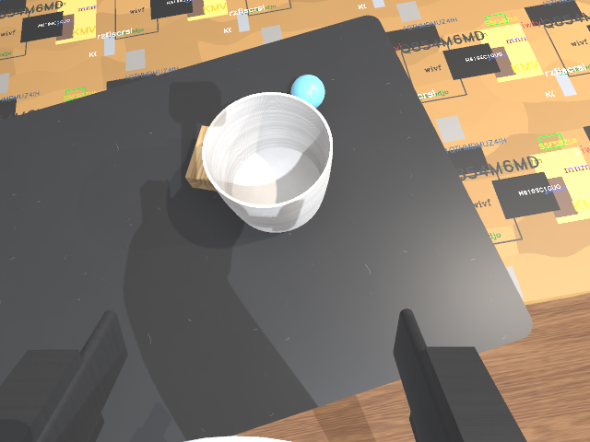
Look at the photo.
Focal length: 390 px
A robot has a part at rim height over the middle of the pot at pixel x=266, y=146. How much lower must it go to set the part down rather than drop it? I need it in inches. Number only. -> 3.5
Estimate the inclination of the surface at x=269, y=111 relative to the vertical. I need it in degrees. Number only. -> 3
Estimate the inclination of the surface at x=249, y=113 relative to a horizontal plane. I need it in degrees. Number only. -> 88
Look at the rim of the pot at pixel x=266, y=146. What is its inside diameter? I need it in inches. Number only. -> 4.5
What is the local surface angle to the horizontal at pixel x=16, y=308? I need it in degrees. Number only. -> 0
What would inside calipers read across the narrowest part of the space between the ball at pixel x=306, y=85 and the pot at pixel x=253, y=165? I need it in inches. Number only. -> 1.7
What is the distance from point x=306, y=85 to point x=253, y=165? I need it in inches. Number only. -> 4.2
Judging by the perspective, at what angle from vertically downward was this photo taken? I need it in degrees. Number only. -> 20
